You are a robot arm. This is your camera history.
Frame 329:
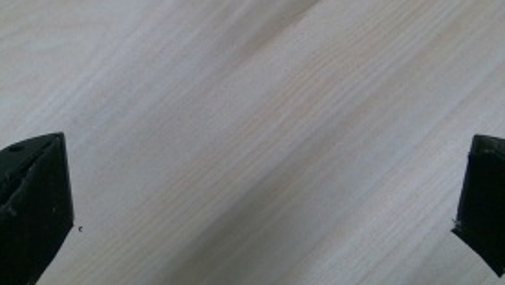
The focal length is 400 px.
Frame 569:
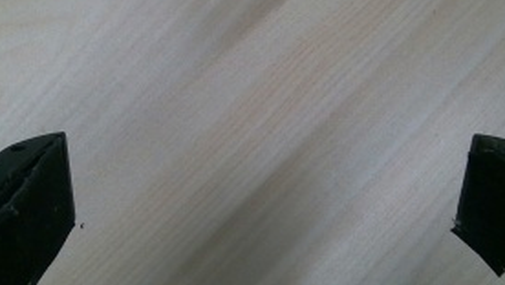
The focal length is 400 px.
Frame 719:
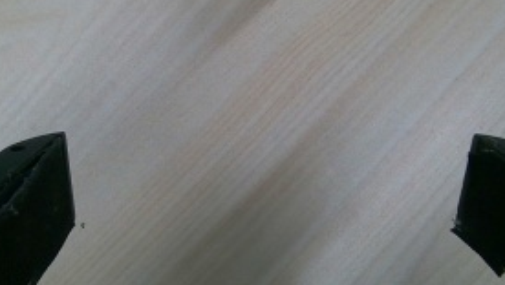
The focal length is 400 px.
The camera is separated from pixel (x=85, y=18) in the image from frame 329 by 16.8 centimetres.
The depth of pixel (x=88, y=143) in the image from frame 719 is 14.4 centimetres.
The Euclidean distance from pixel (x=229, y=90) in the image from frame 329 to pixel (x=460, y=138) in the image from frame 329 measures 9.9 centimetres.
